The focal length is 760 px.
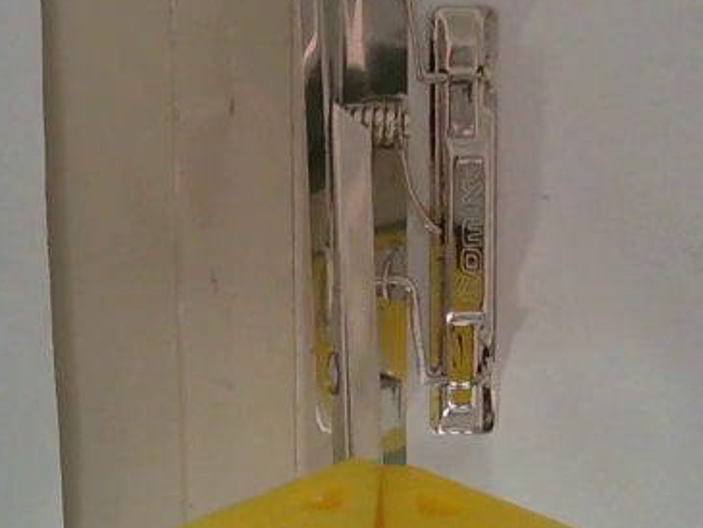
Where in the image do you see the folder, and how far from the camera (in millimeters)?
[465,222], 118 millimeters

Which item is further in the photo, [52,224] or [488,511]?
[52,224]

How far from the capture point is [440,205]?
11.7 cm

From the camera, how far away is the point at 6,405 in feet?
0.429

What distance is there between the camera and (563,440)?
0.127 metres

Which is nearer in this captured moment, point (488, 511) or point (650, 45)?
point (488, 511)

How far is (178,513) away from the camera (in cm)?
13.2

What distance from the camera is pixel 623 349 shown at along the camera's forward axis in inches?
4.89

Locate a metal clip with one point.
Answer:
(426,222)

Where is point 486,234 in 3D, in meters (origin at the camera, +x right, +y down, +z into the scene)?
(0.021, -0.005, 0.120)

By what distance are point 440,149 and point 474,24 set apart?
2.0cm

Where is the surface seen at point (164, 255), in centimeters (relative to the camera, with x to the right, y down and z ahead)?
(-3.0, -0.2, 12.4)

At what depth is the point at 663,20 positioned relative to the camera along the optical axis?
0.114 m

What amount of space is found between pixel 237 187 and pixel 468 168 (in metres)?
0.037

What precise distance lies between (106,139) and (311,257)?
3.8 cm

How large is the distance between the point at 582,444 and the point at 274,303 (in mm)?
56

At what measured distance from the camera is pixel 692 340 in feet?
0.405

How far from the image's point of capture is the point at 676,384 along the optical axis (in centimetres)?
12.5
